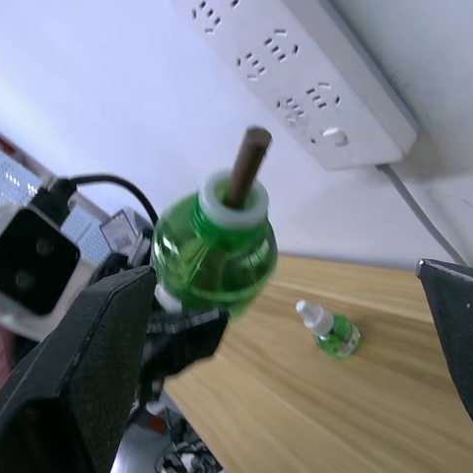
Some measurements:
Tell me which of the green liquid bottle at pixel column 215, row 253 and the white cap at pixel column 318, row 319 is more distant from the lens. The white cap
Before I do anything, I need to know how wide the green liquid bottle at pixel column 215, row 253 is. 4.2 cm
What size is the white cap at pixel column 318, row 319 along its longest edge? 4.5 cm
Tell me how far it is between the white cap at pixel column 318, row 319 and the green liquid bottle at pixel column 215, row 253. 30.5 cm
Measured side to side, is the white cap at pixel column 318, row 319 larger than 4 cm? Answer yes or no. No
